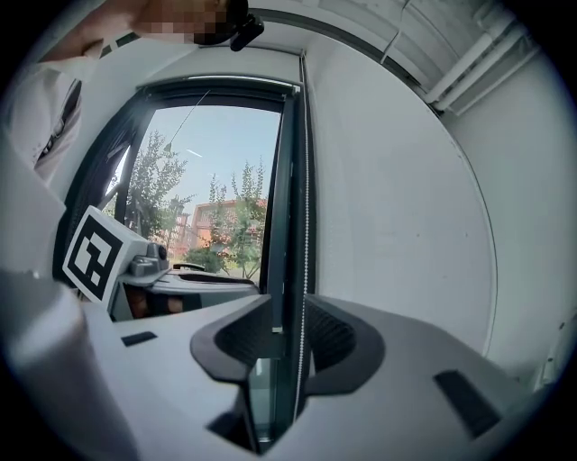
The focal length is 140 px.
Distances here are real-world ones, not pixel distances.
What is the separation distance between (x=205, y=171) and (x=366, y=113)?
52.3 cm

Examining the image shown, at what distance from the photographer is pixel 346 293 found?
0.150 meters

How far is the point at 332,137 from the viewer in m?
0.222

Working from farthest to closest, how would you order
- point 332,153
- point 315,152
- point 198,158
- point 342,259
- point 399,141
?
point 198,158
point 315,152
point 332,153
point 342,259
point 399,141

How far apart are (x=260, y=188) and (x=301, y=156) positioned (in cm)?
23.3

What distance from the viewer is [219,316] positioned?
57mm

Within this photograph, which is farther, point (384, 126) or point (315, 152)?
point (315, 152)

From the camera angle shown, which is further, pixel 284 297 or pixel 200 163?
pixel 200 163

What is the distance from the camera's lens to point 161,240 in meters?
0.401

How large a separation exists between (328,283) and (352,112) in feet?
0.864

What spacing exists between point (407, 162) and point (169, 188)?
0.647 meters

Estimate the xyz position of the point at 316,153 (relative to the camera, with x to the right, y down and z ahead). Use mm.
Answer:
(65, -171, 288)

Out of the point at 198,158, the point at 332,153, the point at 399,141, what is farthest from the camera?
the point at 198,158

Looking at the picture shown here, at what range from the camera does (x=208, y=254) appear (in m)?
0.441

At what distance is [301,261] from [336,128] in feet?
0.818

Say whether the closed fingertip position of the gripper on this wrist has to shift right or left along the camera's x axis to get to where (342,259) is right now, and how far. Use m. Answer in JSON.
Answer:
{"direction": "right", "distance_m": 0.078}

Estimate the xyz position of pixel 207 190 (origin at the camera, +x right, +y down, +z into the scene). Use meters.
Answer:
(-0.294, -0.136, 0.447)

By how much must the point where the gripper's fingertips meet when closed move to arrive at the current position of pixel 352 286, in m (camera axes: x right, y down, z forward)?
(0.081, 0.016, 0.037)

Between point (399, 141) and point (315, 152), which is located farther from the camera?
point (315, 152)

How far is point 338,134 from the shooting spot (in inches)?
7.88

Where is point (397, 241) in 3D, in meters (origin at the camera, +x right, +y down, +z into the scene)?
(0.090, 0.012, 0.095)

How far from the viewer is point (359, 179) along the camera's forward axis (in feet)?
0.495

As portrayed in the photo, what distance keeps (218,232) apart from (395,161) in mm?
499

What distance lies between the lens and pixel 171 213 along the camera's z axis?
41.4 cm

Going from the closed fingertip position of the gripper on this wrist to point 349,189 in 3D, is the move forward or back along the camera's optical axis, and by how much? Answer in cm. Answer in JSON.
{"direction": "forward", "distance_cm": 6.4}

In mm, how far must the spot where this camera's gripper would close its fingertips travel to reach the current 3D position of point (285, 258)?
160

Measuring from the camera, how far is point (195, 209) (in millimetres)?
435
